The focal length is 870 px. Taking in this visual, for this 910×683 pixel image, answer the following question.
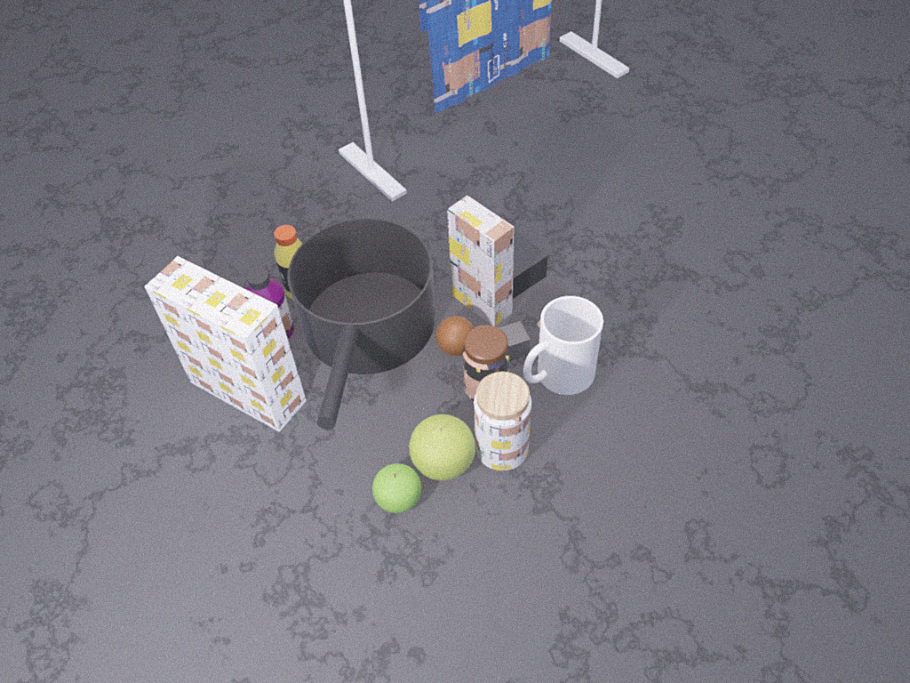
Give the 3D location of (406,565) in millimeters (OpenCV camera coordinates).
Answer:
(-59, 270, 1048)

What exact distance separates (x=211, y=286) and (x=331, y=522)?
32.8cm

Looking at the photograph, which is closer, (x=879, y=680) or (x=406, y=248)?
(x=879, y=680)

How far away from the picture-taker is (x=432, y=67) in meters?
1.403

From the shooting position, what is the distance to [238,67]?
1.693 m

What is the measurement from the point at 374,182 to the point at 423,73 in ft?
1.066

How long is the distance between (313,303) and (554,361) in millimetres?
390

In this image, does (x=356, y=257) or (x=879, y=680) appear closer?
(x=879, y=680)

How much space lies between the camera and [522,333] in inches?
47.86

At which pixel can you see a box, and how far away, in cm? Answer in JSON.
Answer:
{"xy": [481, 260], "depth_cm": 118.3}

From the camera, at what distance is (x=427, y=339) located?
1252 mm

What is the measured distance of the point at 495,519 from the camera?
108.1 cm

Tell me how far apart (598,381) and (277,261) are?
49.2 cm

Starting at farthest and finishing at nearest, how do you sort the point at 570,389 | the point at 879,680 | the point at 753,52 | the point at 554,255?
the point at 753,52, the point at 554,255, the point at 570,389, the point at 879,680

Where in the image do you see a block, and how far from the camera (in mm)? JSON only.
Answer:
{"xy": [516, 341], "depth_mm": 1207}

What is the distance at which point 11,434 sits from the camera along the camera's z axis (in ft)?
3.889

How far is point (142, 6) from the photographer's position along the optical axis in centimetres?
184.1

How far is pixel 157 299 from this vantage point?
107.3 centimetres

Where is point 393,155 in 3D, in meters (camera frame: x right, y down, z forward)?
(-0.108, -0.325, 1.515)
